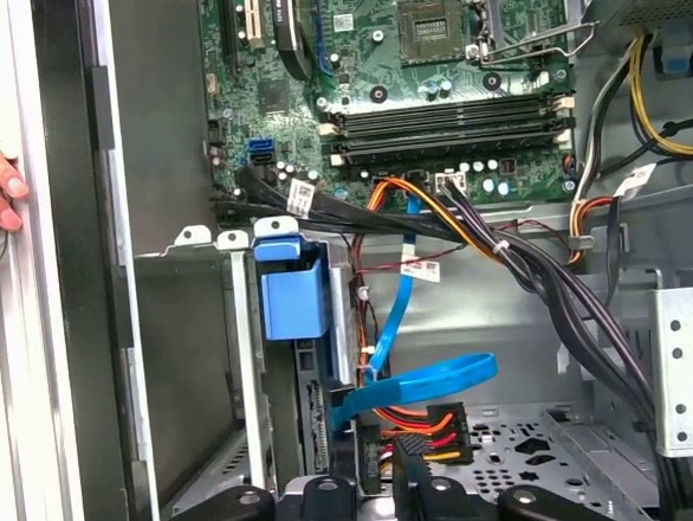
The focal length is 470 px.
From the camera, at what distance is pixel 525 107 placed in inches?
11.91

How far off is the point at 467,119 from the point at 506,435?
0.674 feet

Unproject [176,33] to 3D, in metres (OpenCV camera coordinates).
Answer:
(-0.104, -0.139, 0.289)

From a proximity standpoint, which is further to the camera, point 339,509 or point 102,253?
point 102,253

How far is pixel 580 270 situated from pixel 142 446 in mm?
257

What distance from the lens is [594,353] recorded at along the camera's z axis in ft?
0.67

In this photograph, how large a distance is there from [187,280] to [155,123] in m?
0.09

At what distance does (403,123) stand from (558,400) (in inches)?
8.60

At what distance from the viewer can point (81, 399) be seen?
17.5 cm

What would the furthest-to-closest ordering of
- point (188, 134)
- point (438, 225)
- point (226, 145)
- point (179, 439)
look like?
point (226, 145)
point (188, 134)
point (438, 225)
point (179, 439)

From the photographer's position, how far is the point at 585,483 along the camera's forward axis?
0.751ft

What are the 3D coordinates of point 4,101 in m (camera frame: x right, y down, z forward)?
(-0.269, -0.125, 0.366)

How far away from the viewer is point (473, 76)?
312 mm

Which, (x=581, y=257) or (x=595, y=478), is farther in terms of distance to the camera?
(x=581, y=257)

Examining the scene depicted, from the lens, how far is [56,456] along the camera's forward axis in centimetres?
36.5

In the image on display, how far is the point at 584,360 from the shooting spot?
0.21m

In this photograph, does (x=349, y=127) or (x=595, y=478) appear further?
(x=349, y=127)

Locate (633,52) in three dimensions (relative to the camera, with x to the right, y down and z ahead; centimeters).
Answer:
(17.6, -12.7, 28.8)

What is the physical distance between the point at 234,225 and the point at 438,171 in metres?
0.14

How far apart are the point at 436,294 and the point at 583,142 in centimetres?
14.0

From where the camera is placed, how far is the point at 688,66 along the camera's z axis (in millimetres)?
307

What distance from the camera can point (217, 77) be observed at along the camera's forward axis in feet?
1.07

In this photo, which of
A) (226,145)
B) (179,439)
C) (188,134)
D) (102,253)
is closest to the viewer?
(102,253)
